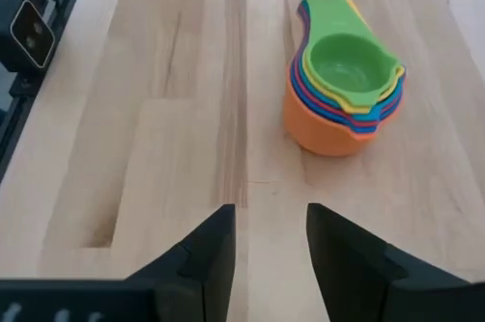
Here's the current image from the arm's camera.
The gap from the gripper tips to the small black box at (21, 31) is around 0.268m.
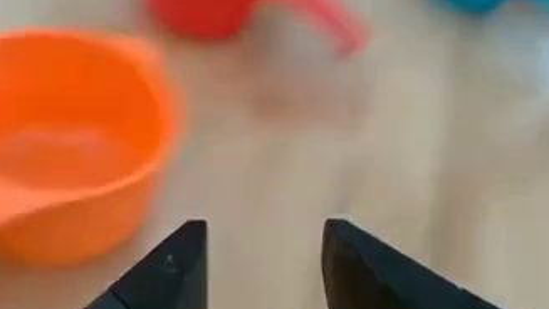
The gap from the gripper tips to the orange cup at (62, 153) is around 0.144m.
